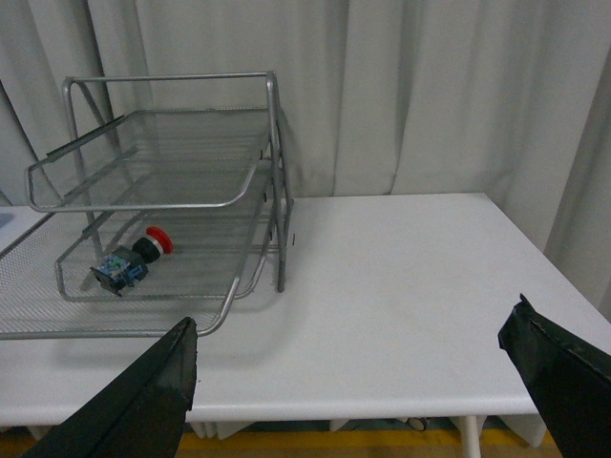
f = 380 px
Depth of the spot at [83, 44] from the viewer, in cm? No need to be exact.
60 centimetres from the camera.
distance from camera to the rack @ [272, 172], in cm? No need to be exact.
53 centimetres.
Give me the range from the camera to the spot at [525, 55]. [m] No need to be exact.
About 0.62 metres.
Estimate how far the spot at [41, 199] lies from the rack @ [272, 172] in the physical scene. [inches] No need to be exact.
Roughly 11 inches in a straight line.
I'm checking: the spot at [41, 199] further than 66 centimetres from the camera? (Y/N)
N
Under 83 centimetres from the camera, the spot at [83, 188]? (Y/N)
Y
